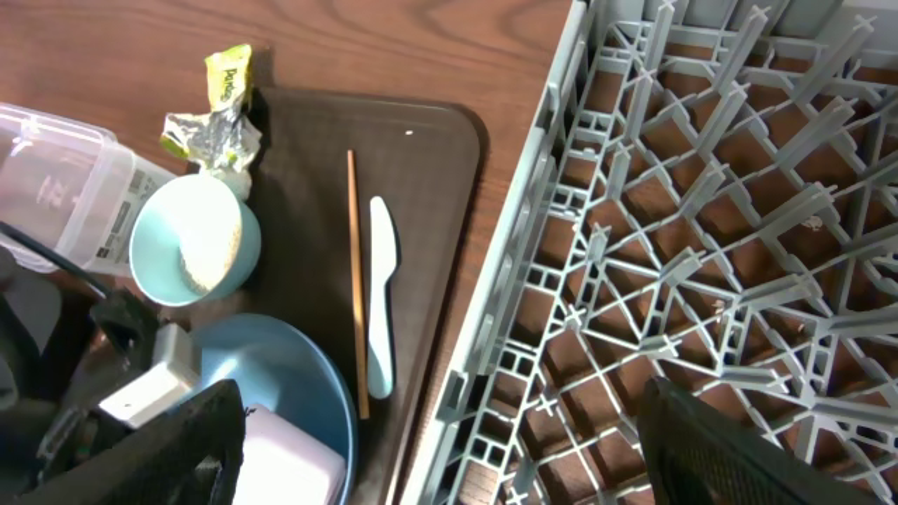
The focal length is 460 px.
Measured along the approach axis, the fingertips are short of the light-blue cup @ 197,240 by 33.8 cm.
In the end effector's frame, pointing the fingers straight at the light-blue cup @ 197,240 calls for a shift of 24.7 cm to the left and 10.6 cm down.
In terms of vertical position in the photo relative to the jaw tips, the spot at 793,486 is further down.
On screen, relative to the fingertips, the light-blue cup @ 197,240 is higher.
